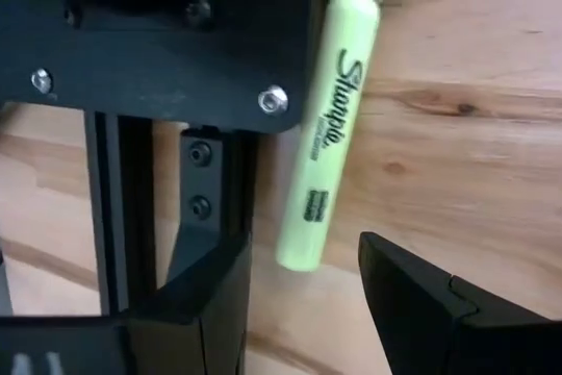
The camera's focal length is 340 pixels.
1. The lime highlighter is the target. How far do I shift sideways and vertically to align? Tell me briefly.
Go 0.006 meters to the right and 0.034 meters up.
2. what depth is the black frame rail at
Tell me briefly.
Roughly 0.158 meters.
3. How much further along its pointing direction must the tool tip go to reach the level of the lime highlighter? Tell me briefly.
Still 0.015 meters.
